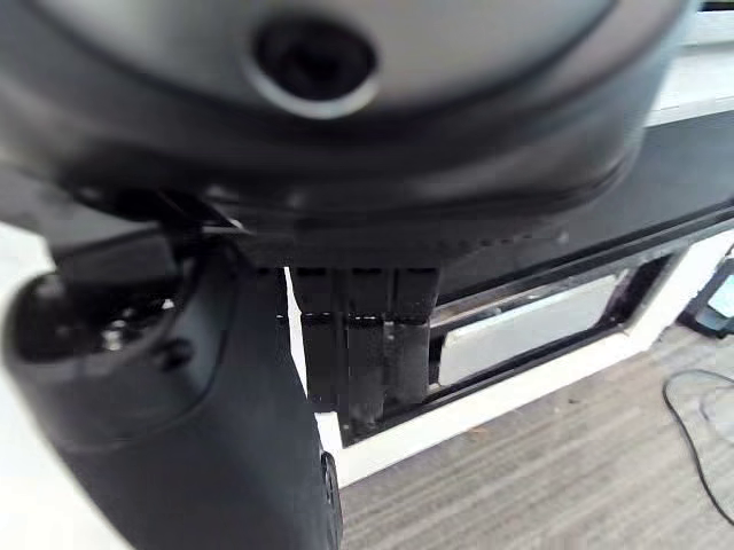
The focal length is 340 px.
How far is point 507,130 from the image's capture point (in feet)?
0.174

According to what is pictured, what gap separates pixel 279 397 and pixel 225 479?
0.054 feet

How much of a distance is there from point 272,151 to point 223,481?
55 mm

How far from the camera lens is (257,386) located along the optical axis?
64mm

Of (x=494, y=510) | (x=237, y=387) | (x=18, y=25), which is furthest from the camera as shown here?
(x=494, y=510)

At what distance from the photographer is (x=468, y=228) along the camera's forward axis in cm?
7.1

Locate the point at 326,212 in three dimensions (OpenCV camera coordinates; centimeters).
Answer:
(-0.7, -1.4, 6.2)

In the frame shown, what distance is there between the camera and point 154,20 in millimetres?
39

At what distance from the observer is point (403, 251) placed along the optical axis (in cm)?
7.9

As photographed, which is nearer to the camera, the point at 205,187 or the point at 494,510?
the point at 205,187

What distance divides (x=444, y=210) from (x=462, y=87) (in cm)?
2.1

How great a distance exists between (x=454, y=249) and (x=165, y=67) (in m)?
0.063

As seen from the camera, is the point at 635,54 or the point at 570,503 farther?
the point at 570,503

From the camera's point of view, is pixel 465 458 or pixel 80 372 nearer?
pixel 80 372

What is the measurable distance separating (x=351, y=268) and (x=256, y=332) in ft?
0.103

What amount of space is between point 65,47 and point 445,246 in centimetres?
6.9

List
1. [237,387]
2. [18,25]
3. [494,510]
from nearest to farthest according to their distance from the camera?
[18,25]
[237,387]
[494,510]

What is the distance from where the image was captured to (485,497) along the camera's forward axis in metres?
0.655

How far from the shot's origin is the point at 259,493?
0.067 metres

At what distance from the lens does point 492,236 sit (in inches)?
2.90

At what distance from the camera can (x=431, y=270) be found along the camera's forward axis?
97mm

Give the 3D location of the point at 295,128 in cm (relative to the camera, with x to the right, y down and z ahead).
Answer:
(-1.0, -2.3, 4.9)

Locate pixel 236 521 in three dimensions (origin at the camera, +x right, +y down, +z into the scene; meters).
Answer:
(-0.024, 0.044, 0.065)
